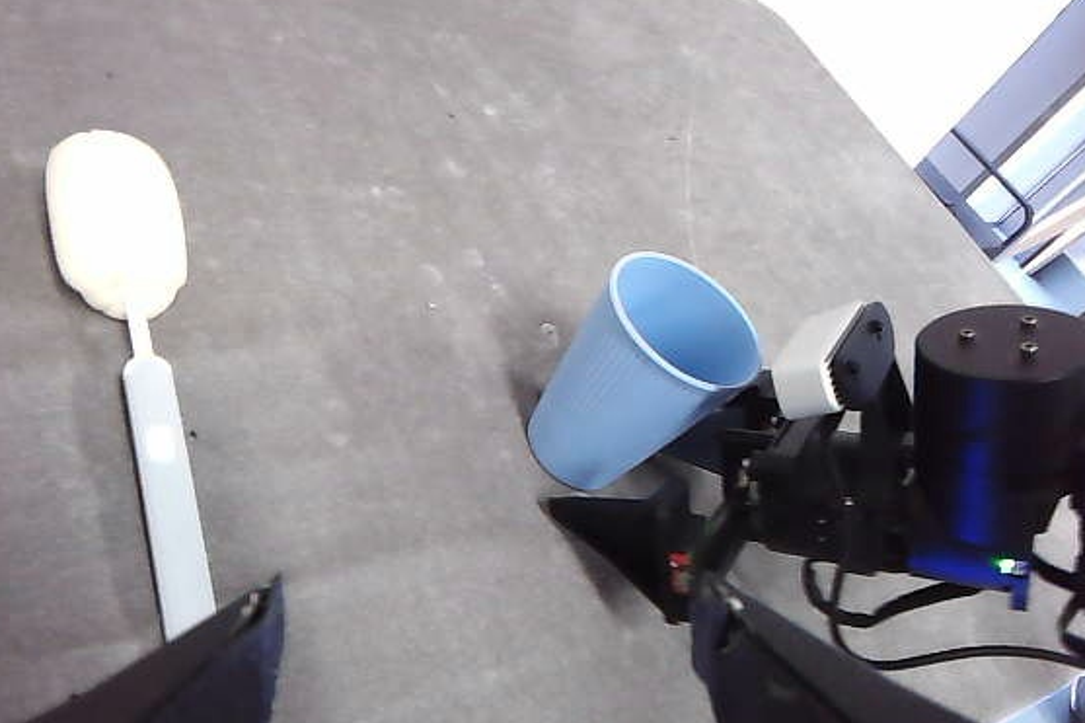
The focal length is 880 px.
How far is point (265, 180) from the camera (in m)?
0.495
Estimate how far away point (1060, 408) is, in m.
0.298
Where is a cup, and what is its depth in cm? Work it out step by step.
Pixel: (636, 377)
Edges: (571, 342), (703, 418)
Size in pixels = sqrt((703 - 571)^2 + (418 - 342)^2) = 152 px
Real size ≈ 7.1 cm
Depth = focal length * real size / size in pixels = 880 * 7.1 / 152 = 41.1 cm
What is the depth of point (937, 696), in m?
0.500
